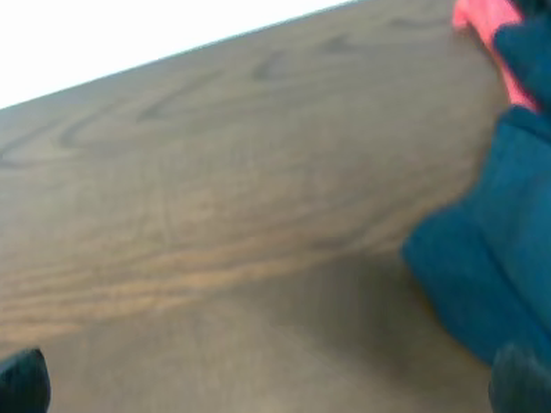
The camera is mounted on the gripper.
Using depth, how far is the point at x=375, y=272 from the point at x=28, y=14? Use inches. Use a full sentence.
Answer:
Going straight from the point at x=375, y=272 to the point at x=28, y=14 covers 18.0 inches.
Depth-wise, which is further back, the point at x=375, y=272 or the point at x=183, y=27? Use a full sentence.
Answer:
Of the point at x=375, y=272 and the point at x=183, y=27, the more remote from the camera is the point at x=183, y=27.
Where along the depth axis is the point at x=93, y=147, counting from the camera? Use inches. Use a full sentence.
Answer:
In camera coordinates, the point at x=93, y=147 has a depth of 20.0 inches.
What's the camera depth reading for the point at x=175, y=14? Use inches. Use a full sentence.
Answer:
The estimated depth of the point at x=175, y=14 from the camera is 20.2 inches.
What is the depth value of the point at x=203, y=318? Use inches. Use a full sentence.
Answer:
Measured from the camera, the point at x=203, y=318 is 14.1 inches away.
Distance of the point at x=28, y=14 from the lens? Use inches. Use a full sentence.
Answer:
From the viewpoint of this photo, the point at x=28, y=14 is 19.2 inches away.
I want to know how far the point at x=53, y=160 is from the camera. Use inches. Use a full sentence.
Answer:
The distance between the lens and the point at x=53, y=160 is 20.1 inches.
